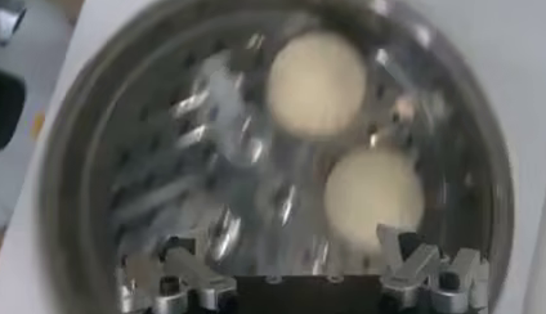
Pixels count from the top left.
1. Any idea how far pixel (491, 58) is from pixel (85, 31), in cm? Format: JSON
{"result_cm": 47.4}
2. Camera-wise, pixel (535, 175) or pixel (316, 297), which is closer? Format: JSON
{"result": "pixel (316, 297)"}
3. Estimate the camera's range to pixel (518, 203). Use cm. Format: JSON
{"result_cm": 50.9}
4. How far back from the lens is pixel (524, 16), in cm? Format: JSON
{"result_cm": 51.5}
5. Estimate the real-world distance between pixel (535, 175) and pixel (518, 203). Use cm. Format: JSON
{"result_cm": 4.1}
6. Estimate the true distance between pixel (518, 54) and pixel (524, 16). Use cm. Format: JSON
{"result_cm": 5.0}
